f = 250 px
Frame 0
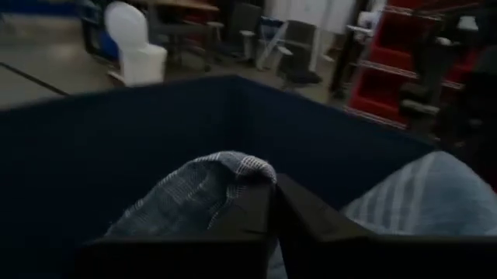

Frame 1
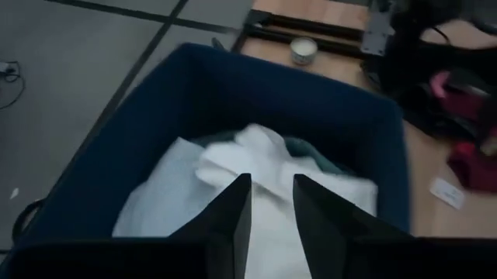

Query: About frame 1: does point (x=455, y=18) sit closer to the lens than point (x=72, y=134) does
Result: yes
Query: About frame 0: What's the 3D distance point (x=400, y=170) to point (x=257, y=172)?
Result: Roughly 22.1 cm.
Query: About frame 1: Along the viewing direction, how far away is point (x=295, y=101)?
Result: 32.6 cm, roughly.
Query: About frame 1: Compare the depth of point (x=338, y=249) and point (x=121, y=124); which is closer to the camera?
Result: Should be point (x=338, y=249).
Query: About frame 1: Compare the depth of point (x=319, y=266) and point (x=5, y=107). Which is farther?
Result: Point (x=5, y=107) is the more distant one.
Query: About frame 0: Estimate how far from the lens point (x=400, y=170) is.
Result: 25.9 cm.
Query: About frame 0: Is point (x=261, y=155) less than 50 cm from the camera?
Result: yes
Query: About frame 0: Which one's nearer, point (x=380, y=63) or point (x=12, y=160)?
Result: Point (x=12, y=160), it seems.
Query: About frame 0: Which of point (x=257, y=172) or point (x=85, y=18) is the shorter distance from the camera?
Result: I'd say point (x=257, y=172).
